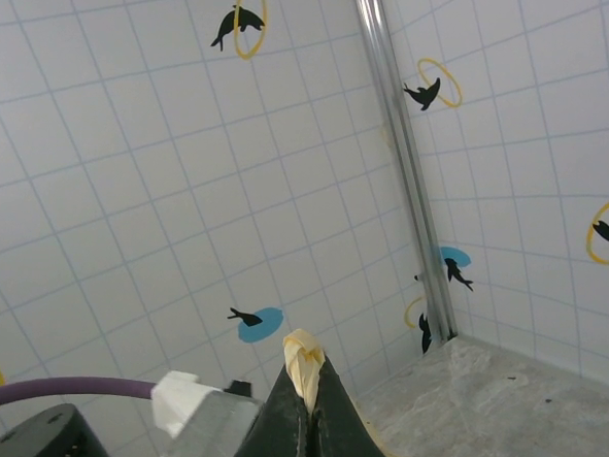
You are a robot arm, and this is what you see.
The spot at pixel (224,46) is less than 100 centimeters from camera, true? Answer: Yes.
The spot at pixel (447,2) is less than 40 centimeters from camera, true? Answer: No.
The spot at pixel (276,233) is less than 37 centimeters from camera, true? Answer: No.
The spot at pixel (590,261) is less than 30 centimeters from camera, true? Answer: No.
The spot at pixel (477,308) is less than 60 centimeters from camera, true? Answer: No.
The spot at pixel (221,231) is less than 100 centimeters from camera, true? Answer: Yes.
